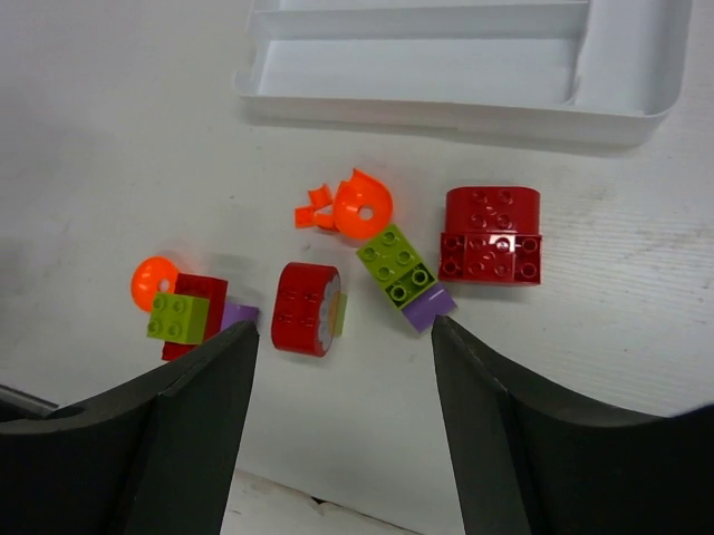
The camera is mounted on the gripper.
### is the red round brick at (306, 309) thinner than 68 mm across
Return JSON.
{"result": true}

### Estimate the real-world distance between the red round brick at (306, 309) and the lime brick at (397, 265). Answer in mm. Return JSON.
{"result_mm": 67}

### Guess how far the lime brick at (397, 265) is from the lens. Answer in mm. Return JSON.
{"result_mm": 276}

